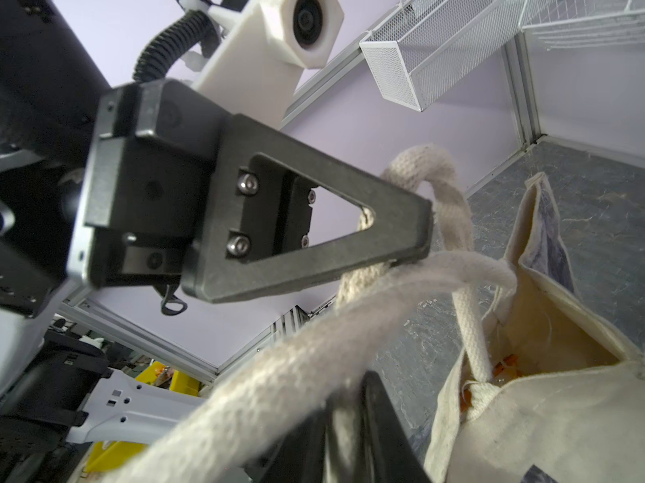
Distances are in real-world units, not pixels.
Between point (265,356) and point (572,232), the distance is 0.567m.
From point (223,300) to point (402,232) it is 0.069m.
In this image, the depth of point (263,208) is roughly 0.109m.
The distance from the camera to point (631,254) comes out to 0.359m.
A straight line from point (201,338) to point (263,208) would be 0.748m long.
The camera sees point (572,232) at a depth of 0.427m.
